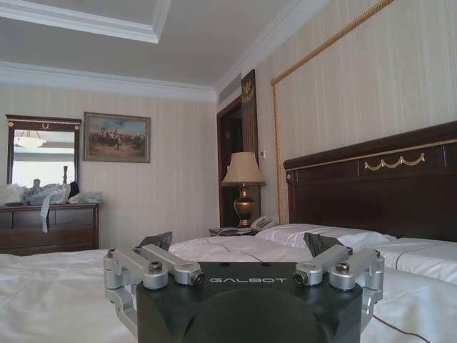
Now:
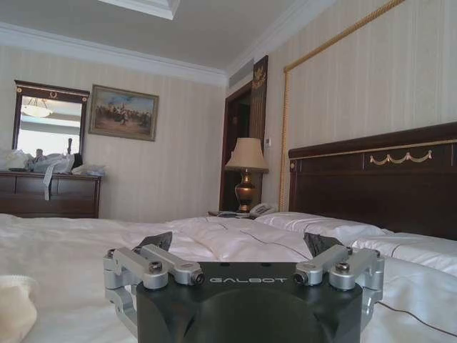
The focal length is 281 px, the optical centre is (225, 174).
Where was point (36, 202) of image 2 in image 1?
[34, 235]
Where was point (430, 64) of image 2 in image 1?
[412, 69]
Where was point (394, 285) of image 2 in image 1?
[401, 303]
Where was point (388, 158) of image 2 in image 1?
[383, 164]
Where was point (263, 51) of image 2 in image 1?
[250, 66]
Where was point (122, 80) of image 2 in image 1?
[113, 105]
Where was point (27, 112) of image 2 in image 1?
[20, 144]
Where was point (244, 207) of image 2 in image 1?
[244, 222]
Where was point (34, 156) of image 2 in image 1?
[30, 187]
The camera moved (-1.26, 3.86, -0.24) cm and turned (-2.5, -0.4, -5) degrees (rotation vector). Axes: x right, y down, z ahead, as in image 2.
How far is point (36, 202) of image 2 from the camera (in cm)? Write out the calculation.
Match in image 1: (34, 235)
Lens distortion: small
With the camera's turn undone = (34, 235) rotated by (2.5, 0.4, 5) degrees = (34, 206)
Disparity in y = 206 - 202 = 4 px, too small to triangulate
Depth ≈ 277.6 cm
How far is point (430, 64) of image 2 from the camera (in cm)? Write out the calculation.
Match in image 1: (412, 69)
Lens distortion: small
With the camera's turn undone = (412, 69) rotated by (2.5, 0.4, 5) degrees = (427, 72)
Disparity in y = 72 - 64 = 8 px, too small to triangulate
Depth ≈ 141.2 cm
